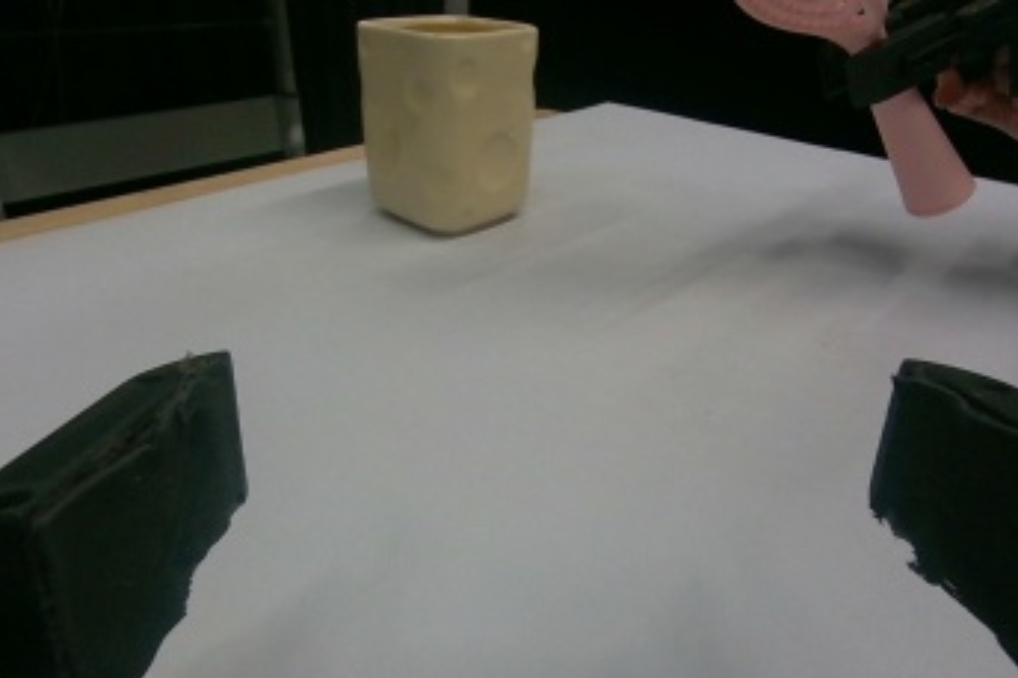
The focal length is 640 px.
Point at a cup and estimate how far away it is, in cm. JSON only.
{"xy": [448, 66], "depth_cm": 32.7}
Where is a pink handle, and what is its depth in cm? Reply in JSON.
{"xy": [930, 170], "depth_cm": 30.3}
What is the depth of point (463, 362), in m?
0.273
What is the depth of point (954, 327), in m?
0.311
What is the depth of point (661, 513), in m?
0.203
